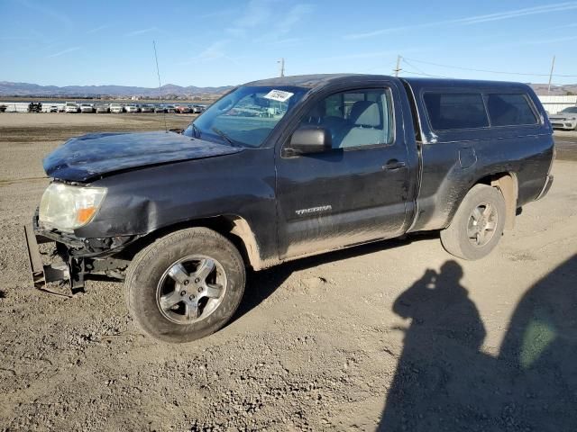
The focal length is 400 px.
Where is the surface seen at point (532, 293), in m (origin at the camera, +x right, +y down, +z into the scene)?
(2.32, 0.74, 3.82)

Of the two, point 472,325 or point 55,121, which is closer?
point 472,325

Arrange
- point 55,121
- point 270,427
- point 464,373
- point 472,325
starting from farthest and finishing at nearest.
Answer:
point 55,121 > point 472,325 > point 464,373 > point 270,427

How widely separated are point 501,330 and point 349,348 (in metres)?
1.27

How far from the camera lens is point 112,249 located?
8.79 ft

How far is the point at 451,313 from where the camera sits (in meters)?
3.47

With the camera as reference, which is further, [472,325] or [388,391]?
[472,325]

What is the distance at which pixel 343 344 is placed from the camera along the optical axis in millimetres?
3061

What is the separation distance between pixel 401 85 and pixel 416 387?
2726 millimetres

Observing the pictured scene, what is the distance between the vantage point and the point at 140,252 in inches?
112

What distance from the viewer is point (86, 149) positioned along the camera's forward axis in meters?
3.22

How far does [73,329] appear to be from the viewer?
3.18 metres

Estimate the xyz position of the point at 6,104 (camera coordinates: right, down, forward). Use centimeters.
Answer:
(-3433, -1357, 4900)

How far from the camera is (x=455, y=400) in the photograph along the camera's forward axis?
247 centimetres

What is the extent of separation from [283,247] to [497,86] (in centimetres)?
332

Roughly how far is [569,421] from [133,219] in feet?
9.45

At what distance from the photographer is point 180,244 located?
2869 mm

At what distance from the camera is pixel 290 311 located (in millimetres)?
3521

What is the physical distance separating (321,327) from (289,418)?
1.02 metres

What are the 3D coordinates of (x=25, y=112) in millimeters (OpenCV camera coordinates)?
(-27921, -10967, 42719)

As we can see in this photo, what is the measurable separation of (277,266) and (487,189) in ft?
8.27

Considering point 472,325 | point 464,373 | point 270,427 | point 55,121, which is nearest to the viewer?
point 270,427

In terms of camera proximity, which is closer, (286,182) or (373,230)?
(286,182)
